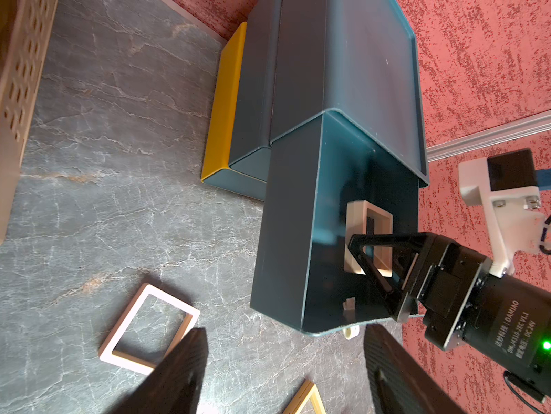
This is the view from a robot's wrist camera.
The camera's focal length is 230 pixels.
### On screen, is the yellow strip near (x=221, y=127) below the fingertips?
no

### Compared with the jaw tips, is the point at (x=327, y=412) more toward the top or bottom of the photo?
bottom

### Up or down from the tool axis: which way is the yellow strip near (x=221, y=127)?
up

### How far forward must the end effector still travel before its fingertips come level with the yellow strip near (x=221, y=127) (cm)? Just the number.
23.8

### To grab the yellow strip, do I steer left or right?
left

